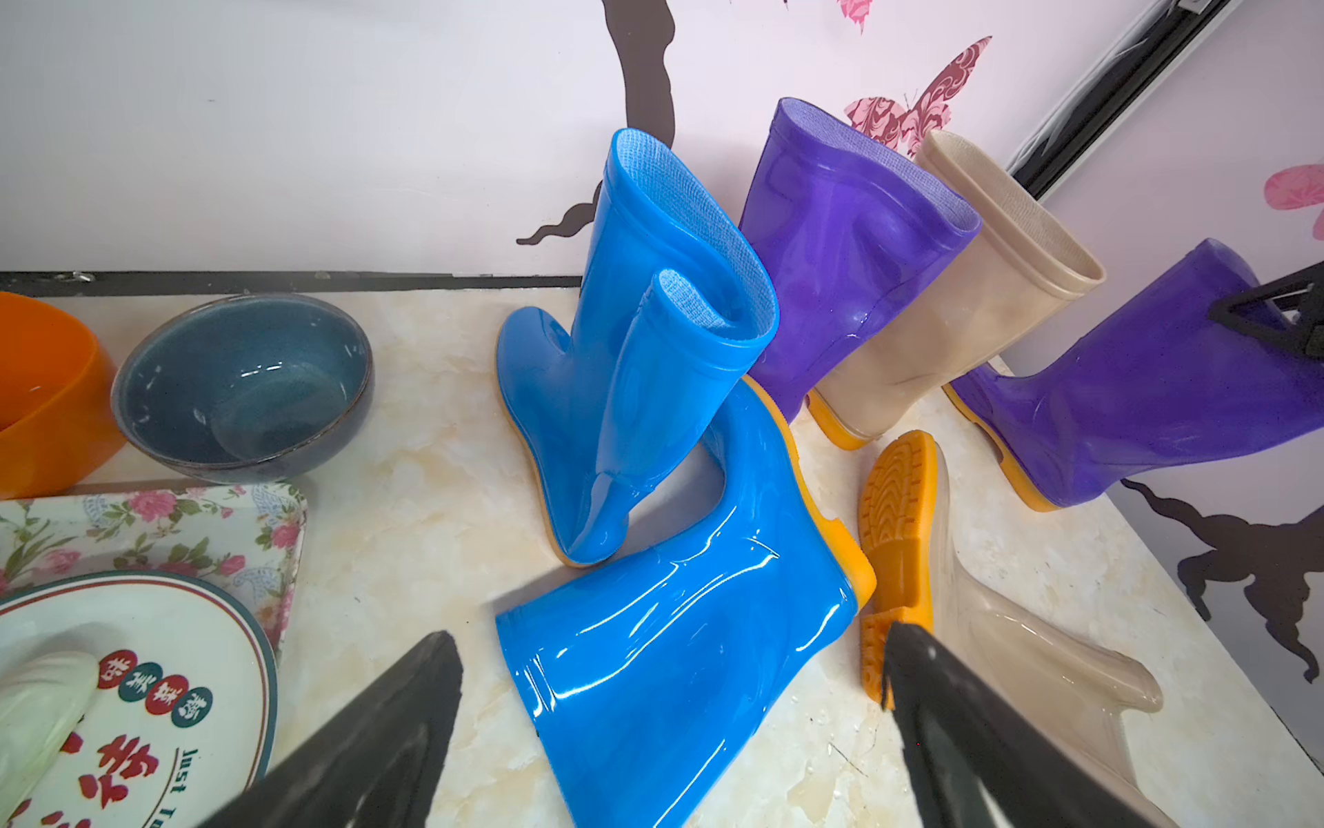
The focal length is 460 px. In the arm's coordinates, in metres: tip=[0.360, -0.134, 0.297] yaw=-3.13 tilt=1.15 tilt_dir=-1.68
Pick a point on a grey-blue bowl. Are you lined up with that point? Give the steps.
Grey-blue bowl: at (241, 395)
Where the gripper would land, going straight down: (559, 745)
Offset right in the picture ~ -0.267 m
Offset up in the picture ~ 0.199 m
Picture right, in the arm's axes = (cos(yaw), sin(yaw)) = (cos(-3.13), sin(-3.13)) = (-1.000, -0.012)
Picture up, in the arm's axes = (-sin(yaw), cos(yaw)) = (0.012, -1.000)
Move = offset right * picture right + offset up * picture up = -0.267 * (-1.000, -0.012) + 0.199 * (0.012, -1.000) = (0.269, -0.196) m
New position = tip + move = (0.360, -0.134) + (0.269, -0.196) = (0.629, -0.330) m
Length of the move = sqrt(0.269**2 + (-0.196)**2) = 0.333 m
Lined up (within 0.02 m)? 0.333 >= 0.02, so no
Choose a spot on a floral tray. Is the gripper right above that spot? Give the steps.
Floral tray: at (223, 536)
Where the gripper would land, going straight down: (559, 745)
Offset right in the picture ~ -0.241 m
Offset up in the picture ~ 0.107 m
Picture right, in the arm's axes = (cos(yaw), sin(yaw)) = (cos(-3.13), sin(-3.13)) = (-1.000, -0.012)
Picture up, in the arm's axes = (-sin(yaw), cos(yaw)) = (0.012, -1.000)
Move = offset right * picture right + offset up * picture up = -0.241 * (-1.000, -0.012) + 0.107 * (0.012, -1.000) = (0.242, -0.104) m
New position = tip + move = (0.360, -0.134) + (0.242, -0.104) = (0.602, -0.238) m
Length of the move = sqrt(0.242**2 + (-0.104)**2) = 0.263 m
Lined up (within 0.02 m)? 0.263 >= 0.02, so no
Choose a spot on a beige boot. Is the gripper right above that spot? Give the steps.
Beige boot: at (1022, 268)
Where the gripper would land, going straight down: (559, 745)
Offset right in the picture ~ 0.264 m
Offset up in the picture ~ 0.242 m
Picture right, in the arm's axes = (cos(yaw), sin(yaw)) = (cos(-3.13), sin(-3.13)) = (-1.000, -0.012)
Picture up, in the arm's axes = (-sin(yaw), cos(yaw)) = (0.012, -1.000)
Move = offset right * picture right + offset up * picture up = 0.264 * (-1.000, -0.012) + 0.242 * (0.012, -1.000) = (-0.261, -0.245) m
New position = tip + move = (0.360, -0.134) + (-0.261, -0.245) = (0.099, -0.379) m
Length of the move = sqrt((-0.261)**2 + (-0.245)**2) = 0.358 m
Lined up (within 0.02 m)? 0.358 >= 0.02, so no
